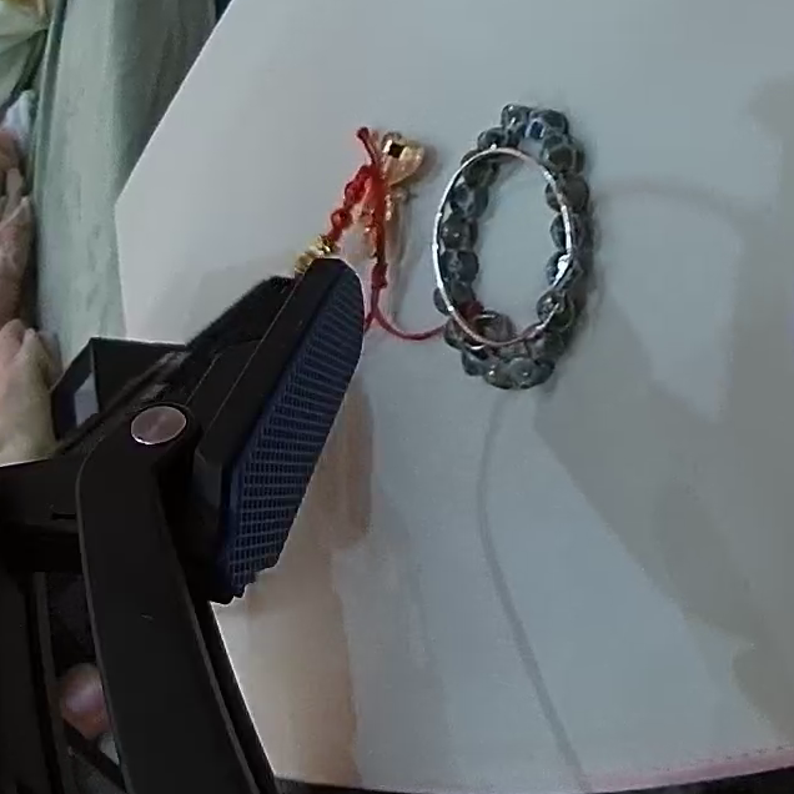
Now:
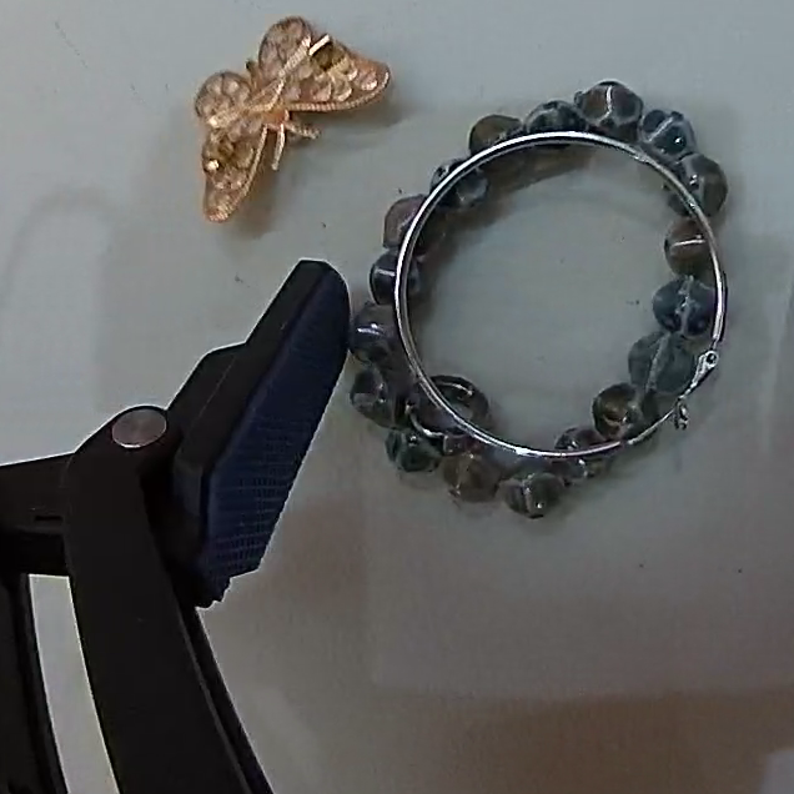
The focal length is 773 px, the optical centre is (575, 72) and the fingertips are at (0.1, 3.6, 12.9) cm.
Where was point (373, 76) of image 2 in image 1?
[417, 151]
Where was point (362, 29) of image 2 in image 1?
[415, 119]
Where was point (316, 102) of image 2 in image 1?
[400, 177]
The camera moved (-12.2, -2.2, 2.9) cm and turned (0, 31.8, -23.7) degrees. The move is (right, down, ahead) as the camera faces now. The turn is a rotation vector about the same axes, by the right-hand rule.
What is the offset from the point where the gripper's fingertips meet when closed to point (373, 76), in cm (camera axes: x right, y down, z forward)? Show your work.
Same point in image 1: (417, 151)
Lens distortion: small
Corrected for the turn = (417, 151) rotated by (0, -31.8, 23.7) degrees = (-169, -27)
Parallax in x = -169 - 373 = -542 px
Pixels from centre = -169 - 575 = -744 px
Depth = (focal length * move right - pixels from centre * move ahead) / parallax = (773 * (-12.2) - (-744) * 2.9) / (-542) = (-9430.6 - (-2157.6)) / (-542) = -7273 / (-542) = 13.4 cm
Right of the camera = (x - centre x) * depth / focal length = (373 - 575) * 13.4 / 773 = -3.5 cm
Down from the camera = (y - centre y) * depth / focal length = (76 - 72) * 13.4 / 773 = 0.1 cm
Offset = (right, down, depth) - fingertips = (-3.5, 0.1, 13.4) - (0.1, 3.6, 12.9) = (-3.6, -3.5, 0.5) cm
If I closed now, would that point be between the fingertips? no
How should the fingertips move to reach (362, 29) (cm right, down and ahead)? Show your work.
Same point in image 1: (415, 119)
Lens distortion: small
Corrected for the turn = (415, 119) rotated by (0, -31.8, 23.7) degrees = (-151, -67)
Parallax in x = -151 - 362 = -513 px
Pixels from centre = -151 - 575 = -726 px
Depth = (focal length * move right - pixels from centre * move ahead) / parallax = (773 * (-12.2) - (-726) * 2.9) / (-513) = (-9430.6 - (-2105.4)) / (-513) = -7325.2 / (-513) = 14.3 cm
Right of the camera = (x - centre x) * depth / focal length = (362 - 575) * 14.3 / 773 = -3.9 cm
Down from the camera = (y - centre y) * depth / focal length = (29 - 72) * 14.3 / 773 = -0.8 cm
Offset = (right, down, depth) - fingertips = (-3.9, -0.8, 14.3) - (0.1, 3.6, 12.9) = (-4.0, -4.4, 1.4) cm
If I closed now, would that point be between the fingertips? no
